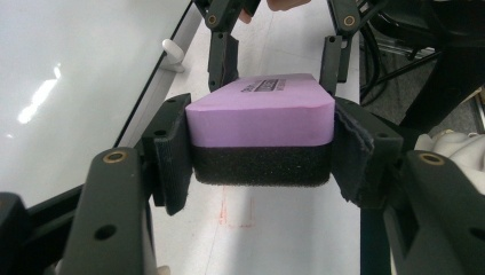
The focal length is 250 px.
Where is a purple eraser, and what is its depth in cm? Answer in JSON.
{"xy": [270, 111], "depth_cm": 8.2}
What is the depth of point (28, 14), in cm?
14.9
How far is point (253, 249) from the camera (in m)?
0.180
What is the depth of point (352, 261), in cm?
18.0
